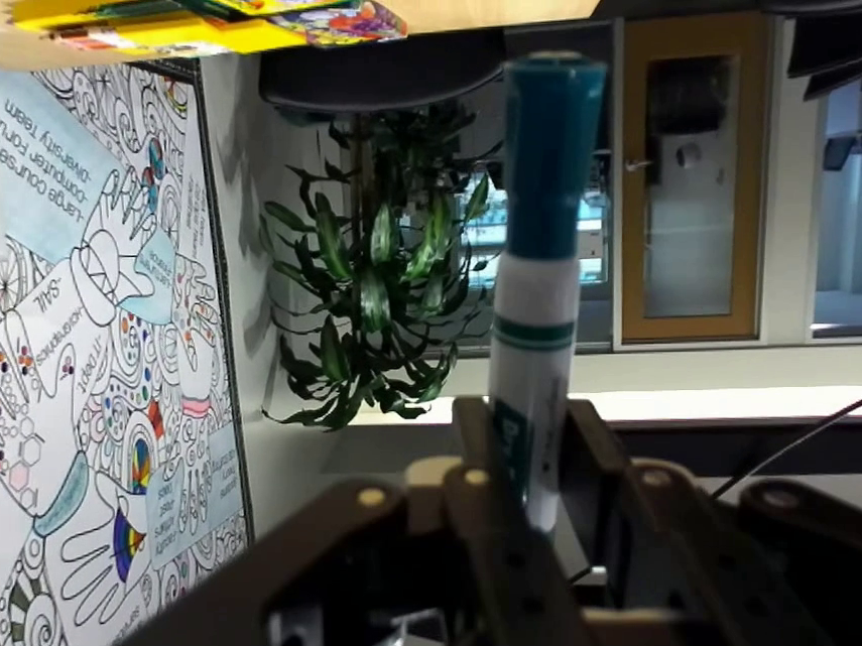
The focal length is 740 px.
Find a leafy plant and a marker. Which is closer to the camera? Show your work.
Leafy plant: at (382, 255), depth: about 231.3 cm
Marker: at (552, 79), depth: about 12.0 cm
Comparison: 12.0 < 231.3
Answer: marker
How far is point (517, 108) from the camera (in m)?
0.126
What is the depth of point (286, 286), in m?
2.700
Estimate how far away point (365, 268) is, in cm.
235.7
